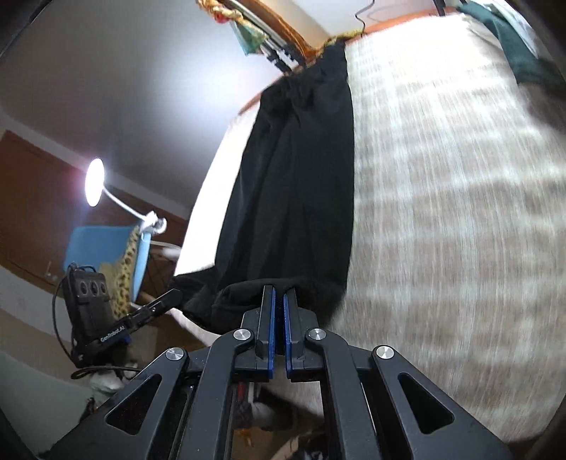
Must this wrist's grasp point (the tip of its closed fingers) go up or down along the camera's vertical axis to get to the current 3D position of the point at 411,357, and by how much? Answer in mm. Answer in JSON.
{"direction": "down", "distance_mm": 33}

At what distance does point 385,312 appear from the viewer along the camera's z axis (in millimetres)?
113

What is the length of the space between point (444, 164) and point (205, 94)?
721 mm

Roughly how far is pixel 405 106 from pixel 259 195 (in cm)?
18.0

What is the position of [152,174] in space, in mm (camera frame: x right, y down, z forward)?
(-808, -386, 1183)

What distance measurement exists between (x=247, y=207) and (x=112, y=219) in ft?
4.930

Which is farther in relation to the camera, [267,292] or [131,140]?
[131,140]

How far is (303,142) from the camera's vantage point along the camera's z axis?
21.2 cm

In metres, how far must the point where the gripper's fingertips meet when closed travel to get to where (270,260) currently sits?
0.057

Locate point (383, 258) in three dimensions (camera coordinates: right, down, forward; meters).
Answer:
(0.066, 0.015, 0.124)

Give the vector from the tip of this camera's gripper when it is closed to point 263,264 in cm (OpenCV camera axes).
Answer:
(-1.4, -1.1, 5.8)

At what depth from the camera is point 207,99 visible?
0.595 metres

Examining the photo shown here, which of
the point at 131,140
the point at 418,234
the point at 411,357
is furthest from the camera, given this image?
the point at 131,140

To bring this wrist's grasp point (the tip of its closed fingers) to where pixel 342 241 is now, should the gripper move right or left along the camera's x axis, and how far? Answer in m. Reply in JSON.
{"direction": "right", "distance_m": 0.044}

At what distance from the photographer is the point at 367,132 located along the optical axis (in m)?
0.158

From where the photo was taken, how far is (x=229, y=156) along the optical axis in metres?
0.444

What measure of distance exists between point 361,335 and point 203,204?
421mm

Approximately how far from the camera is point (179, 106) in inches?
24.82

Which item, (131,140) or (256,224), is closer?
(256,224)

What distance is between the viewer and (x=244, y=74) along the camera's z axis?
0.491m

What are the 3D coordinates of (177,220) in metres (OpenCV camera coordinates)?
(-0.788, -0.116, 1.558)

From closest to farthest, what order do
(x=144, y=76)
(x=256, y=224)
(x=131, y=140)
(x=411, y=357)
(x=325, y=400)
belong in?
1. (x=325, y=400)
2. (x=411, y=357)
3. (x=256, y=224)
4. (x=144, y=76)
5. (x=131, y=140)

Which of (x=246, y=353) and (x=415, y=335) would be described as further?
(x=415, y=335)

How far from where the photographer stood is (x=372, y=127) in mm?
156

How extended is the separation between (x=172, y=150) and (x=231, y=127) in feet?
1.733

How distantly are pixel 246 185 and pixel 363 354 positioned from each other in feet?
0.781

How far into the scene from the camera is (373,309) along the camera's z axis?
0.119 metres
